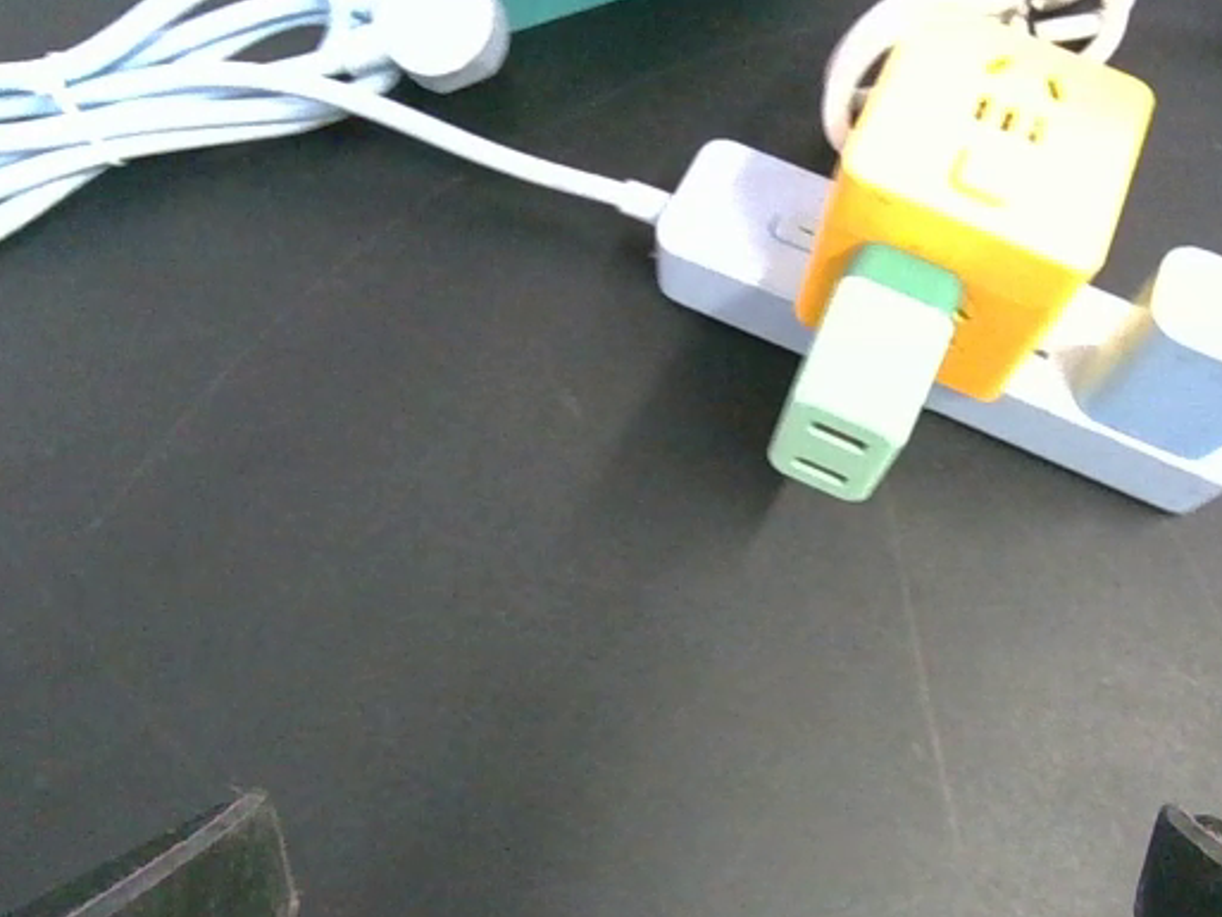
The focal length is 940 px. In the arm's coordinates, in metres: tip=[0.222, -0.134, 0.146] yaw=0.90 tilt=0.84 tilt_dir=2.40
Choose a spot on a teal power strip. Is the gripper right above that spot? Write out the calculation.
Teal power strip: at (553, 1)
Spot straight below the gripper: (681, 902)
Gap right in the image ≈ -0.048 m
Gap up in the image ≈ 0.281 m
Image right, in the arm's axes = (cos(yaw), sin(yaw)) = (cos(0.90), sin(0.90)) = (0.622, 0.783)
Image up, in the arm's axes = (-sin(yaw), cos(yaw)) = (-0.783, 0.622)
Move = gap right * image right + gap up * image up = -0.048 * (0.622, 0.783) + 0.281 * (-0.783, 0.622) = (-0.250, 0.137) m
Goal = tip + move = (0.222, -0.134) + (-0.250, 0.137) = (-0.028, 0.003) m
Length of the move = sqrt((-0.250)^2 + 0.137^2) = 0.285 m
Lined up (within 0.02 m)? 0.285 >= 0.02, so no
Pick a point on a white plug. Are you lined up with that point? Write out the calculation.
White plug: at (441, 22)
Spot straight below the gripper: (681, 902)
Gap right in the image ≈ -0.075 m
Gap up in the image ≈ 0.236 m
Image right, in the arm's axes = (cos(yaw), sin(yaw)) = (cos(0.90), sin(0.90)) = (0.622, 0.783)
Image up, in the arm's axes = (-sin(yaw), cos(yaw)) = (-0.783, 0.622)
Move = gap right * image right + gap up * image up = -0.075 * (0.622, 0.783) + 0.236 * (-0.783, 0.622) = (-0.231, 0.088) m
Goal = tip + move = (0.222, -0.134) + (-0.231, 0.088) = (-0.009, -0.046) m
Length of the move = sqrt((-0.231)^2 + 0.088^2) = 0.247 m
Lined up (within 0.02 m)? 0.247 >= 0.02, so no
